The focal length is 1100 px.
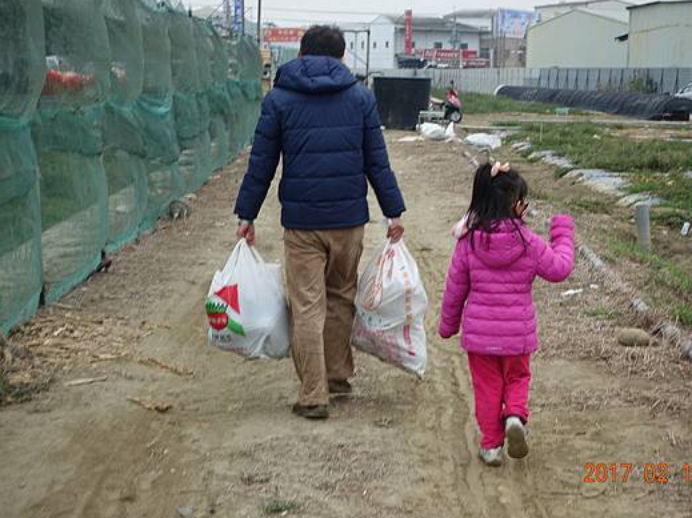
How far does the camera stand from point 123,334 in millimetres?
7458

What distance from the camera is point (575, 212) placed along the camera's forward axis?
542 inches

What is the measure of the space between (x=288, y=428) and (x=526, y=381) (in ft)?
4.12

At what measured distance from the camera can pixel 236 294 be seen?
18.7 feet

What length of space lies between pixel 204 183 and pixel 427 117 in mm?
17159

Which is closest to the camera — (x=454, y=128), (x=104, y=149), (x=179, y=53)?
(x=104, y=149)

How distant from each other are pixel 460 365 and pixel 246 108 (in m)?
15.6

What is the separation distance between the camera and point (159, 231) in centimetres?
1191

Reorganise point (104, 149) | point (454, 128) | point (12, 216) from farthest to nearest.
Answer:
1. point (454, 128)
2. point (104, 149)
3. point (12, 216)

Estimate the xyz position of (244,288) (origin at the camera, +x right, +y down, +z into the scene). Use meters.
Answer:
(-0.53, 0.15, 5.70)

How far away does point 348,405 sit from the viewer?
589 cm

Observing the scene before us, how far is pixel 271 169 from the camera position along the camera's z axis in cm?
555

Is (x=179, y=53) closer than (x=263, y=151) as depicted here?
No

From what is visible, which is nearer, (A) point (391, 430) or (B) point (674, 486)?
(B) point (674, 486)

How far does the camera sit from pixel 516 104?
47.5 m

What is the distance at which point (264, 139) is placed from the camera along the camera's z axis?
5486 millimetres

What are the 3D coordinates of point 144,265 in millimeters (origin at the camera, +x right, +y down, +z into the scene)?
(-1813, 60, 9892)

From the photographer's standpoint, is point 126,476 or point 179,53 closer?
point 126,476

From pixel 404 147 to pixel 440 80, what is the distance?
180 feet

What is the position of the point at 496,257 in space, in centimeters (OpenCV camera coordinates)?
(67, -1, 484)

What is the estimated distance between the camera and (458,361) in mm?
6797

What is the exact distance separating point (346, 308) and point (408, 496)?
1455 millimetres

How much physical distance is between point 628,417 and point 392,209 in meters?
1.61
